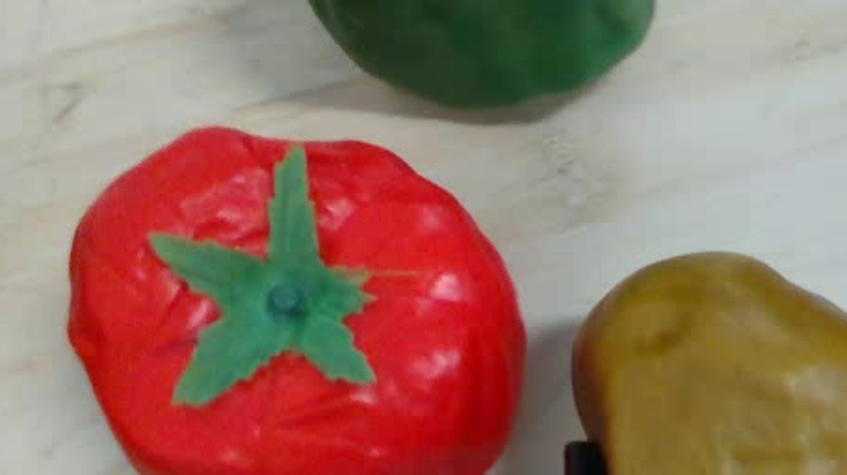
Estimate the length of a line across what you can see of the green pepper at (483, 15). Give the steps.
Physical span ≈ 7.2 cm
Edges: (318, 15), (651, 15)
Span in pixels = 651 - 318 = 333 px
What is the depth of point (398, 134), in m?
0.256
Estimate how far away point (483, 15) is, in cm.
21.8
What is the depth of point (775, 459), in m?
0.166
